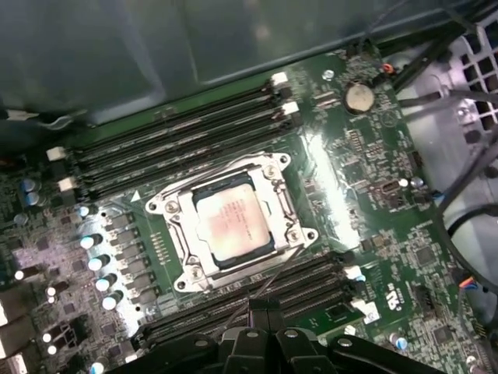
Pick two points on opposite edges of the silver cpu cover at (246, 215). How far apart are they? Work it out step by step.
True size ~ 8.4 cm
Edges: (174, 243), (291, 199)
Apparent size = sqrt((291 - 174)**2 + (243 - 199)**2) = 125 px
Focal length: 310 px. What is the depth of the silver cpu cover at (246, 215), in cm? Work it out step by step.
Distance = focal length * true size / apparent size = 310 * 8.4 / 125 = 20.8 cm
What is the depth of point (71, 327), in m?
0.192
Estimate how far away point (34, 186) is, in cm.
19.3
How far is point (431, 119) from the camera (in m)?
0.243
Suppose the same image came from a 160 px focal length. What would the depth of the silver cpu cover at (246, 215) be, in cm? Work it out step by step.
Distance = focal length * true size / apparent size = 160 * 8.4 / 125 = 10.8 cm
